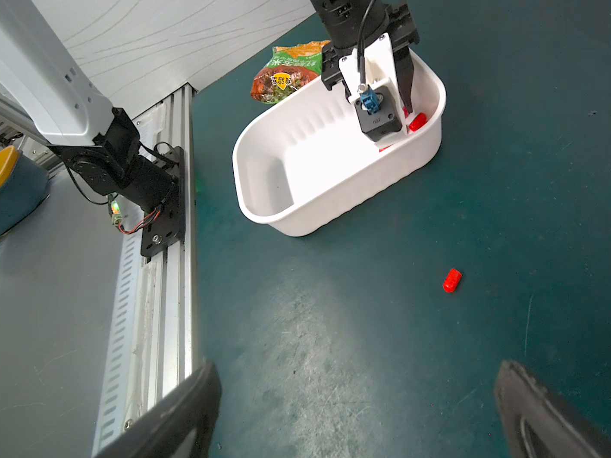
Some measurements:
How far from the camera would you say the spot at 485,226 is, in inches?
10.4 in
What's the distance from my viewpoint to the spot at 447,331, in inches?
9.5 in
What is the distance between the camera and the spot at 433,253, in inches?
10.9 in
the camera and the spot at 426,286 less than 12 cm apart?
No
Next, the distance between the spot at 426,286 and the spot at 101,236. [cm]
56.0 cm
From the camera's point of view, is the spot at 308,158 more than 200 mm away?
Yes
